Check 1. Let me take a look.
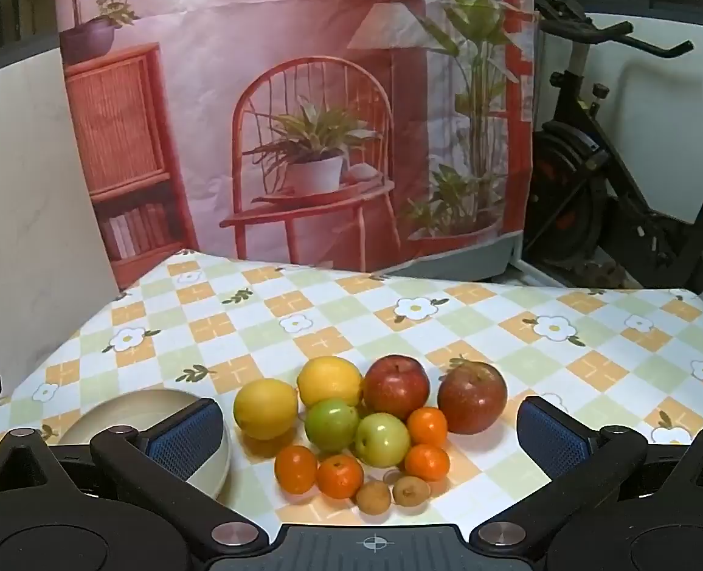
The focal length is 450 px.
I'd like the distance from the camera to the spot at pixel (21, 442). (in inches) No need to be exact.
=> 3
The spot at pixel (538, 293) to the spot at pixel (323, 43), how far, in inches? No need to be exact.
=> 29
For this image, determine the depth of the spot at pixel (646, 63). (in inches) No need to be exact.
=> 45
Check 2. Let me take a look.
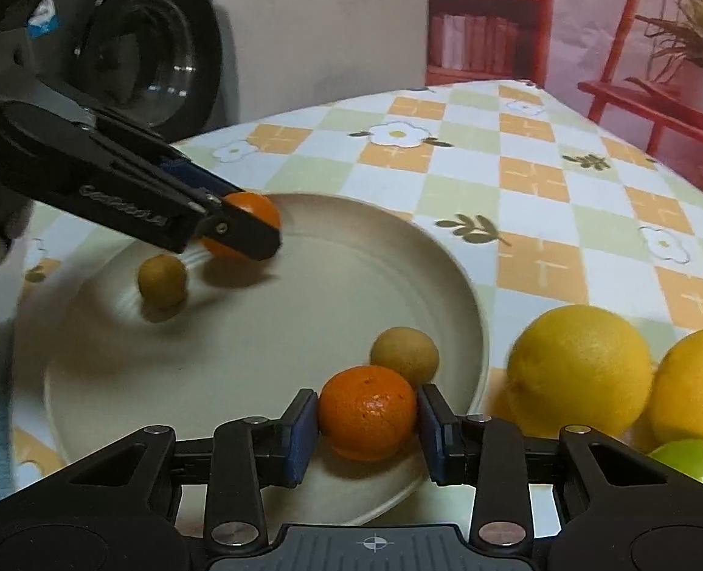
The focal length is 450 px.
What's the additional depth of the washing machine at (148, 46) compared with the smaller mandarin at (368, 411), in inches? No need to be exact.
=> 33
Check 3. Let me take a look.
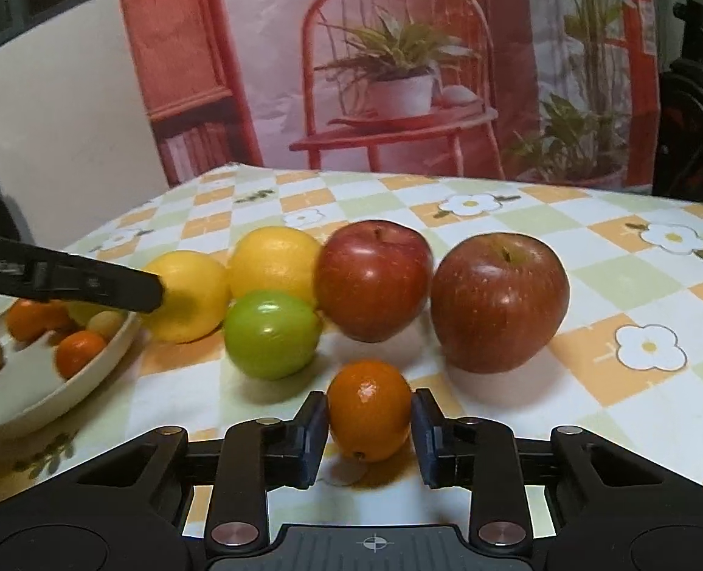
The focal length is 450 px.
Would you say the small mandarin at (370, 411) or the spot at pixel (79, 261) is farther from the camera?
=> spot at pixel (79, 261)
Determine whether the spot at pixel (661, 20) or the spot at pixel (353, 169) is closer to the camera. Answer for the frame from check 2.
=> spot at pixel (353, 169)
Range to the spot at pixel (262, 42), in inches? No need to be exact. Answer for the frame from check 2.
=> 44
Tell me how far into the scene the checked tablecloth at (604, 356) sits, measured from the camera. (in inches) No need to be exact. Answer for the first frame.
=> 18
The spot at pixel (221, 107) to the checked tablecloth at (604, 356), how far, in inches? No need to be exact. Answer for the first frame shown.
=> 34
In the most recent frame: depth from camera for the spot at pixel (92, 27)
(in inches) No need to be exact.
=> 37
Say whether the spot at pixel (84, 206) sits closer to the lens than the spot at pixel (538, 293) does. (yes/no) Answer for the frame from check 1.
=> No.
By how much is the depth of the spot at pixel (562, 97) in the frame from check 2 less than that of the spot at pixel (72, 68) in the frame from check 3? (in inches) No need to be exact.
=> 12
